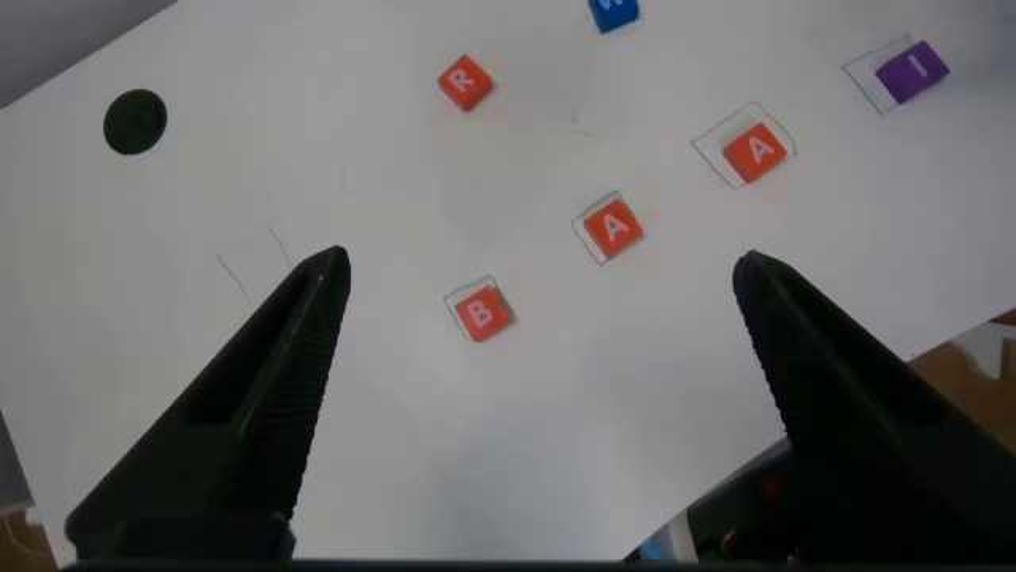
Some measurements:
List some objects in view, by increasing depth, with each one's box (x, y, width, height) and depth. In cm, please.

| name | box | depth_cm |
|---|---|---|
| purple letter block | [875, 41, 74, 62] | 35.5 |
| red letter block | [584, 199, 59, 60] | 36.4 |
| red letter block | [724, 122, 63, 61] | 36.4 |
| red letter block | [454, 286, 57, 56] | 36.6 |
| red letter block | [438, 56, 54, 55] | 38.8 |
| dark green round disc | [103, 89, 64, 67] | 43.6 |

